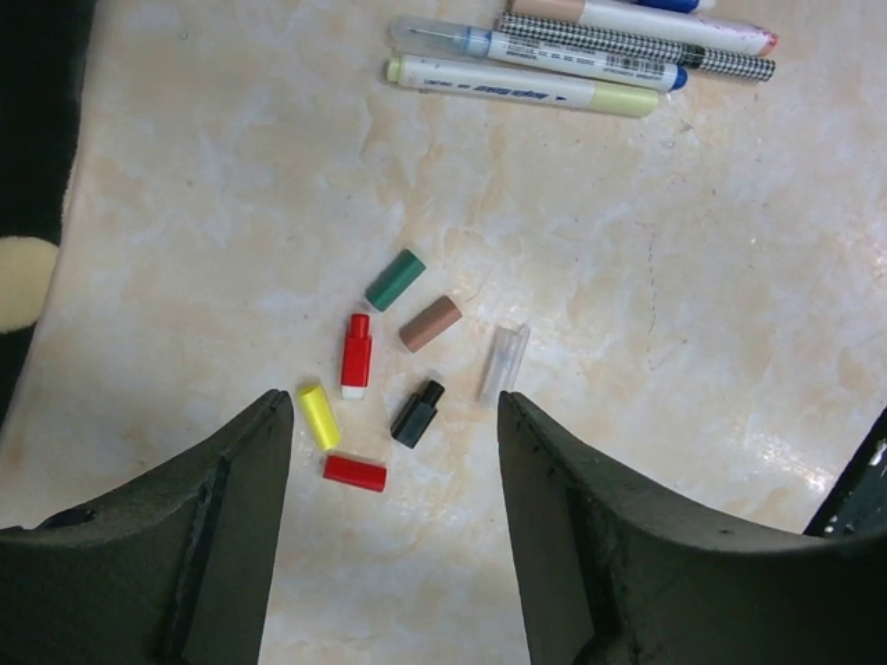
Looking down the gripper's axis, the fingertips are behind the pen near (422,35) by 191 millimetres.
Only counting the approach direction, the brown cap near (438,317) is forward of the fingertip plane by 106 millimetres.
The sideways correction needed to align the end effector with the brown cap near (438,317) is 21 millimetres to the right.
